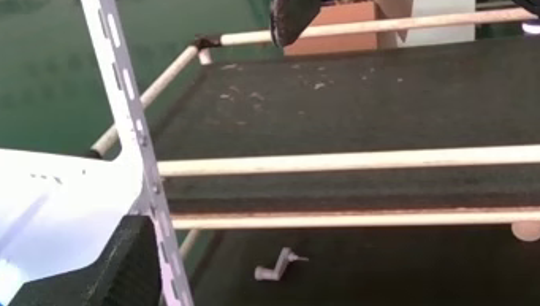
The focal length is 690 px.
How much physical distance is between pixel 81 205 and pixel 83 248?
2.47 inches

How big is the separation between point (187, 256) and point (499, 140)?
0.813 metres

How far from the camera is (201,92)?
1623 millimetres

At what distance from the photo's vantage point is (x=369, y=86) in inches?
58.90

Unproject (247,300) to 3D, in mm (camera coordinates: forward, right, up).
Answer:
(1486, -46, -320)

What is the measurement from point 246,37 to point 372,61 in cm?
36.7

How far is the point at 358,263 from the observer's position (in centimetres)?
154.6

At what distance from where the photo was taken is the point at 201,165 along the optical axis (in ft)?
3.999

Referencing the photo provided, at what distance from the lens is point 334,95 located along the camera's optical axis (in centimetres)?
148.1

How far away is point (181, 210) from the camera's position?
1263 millimetres

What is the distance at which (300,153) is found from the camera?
4.138 ft

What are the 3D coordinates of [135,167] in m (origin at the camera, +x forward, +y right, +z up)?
(0.661, -0.124, -0.014)

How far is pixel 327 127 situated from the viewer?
52.79 inches

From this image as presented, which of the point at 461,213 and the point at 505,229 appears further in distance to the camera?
the point at 505,229

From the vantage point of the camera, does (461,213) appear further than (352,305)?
No

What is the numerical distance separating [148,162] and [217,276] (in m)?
0.949

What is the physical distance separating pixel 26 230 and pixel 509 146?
807 mm

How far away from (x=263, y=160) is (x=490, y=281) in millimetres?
616

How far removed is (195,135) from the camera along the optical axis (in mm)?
1389

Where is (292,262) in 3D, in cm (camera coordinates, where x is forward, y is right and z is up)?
(158.3, 5.3, -25.3)
